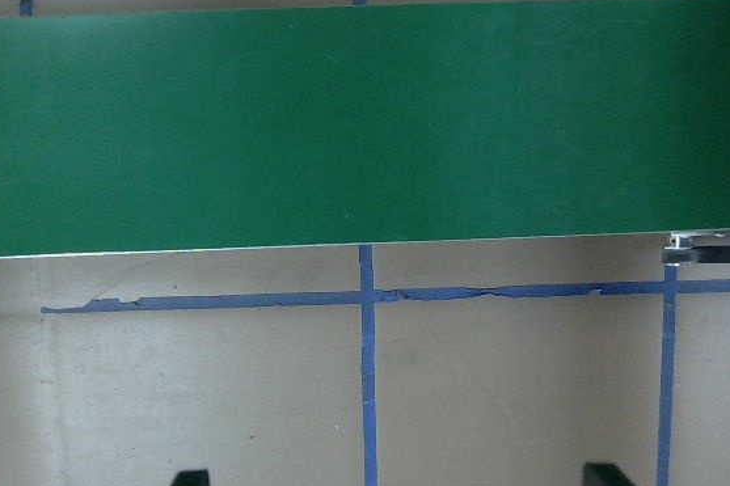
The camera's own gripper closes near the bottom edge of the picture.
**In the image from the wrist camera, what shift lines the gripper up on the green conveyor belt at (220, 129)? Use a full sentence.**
Before approaching the green conveyor belt, the arm must first move 9.4 cm left and 11.5 cm up.

